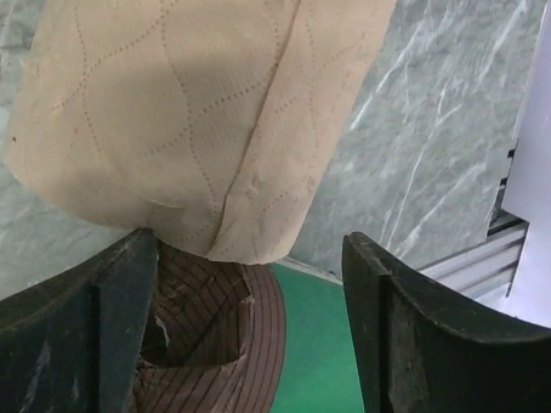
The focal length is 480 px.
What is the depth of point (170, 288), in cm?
21.1
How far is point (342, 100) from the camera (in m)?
0.147
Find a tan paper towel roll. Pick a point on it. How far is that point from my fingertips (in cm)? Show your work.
Where the fingertips would meet: pixel (257, 236), depth ≈ 14.9 cm
Tan paper towel roll: pixel (208, 39), depth ≈ 12.0 cm
Ahead = object depth - fingertip depth = 12.0 - 14.9 = -2.9 cm
Right of the fingertips ≈ -1.2 cm
Down from the fingertips ≈ -5.3 cm
Distance = √(ahead² + right² + down²) = √((-2.9)² + (-1.2)² + (-5.3)²) = 6.2 cm
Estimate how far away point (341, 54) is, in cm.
13.5
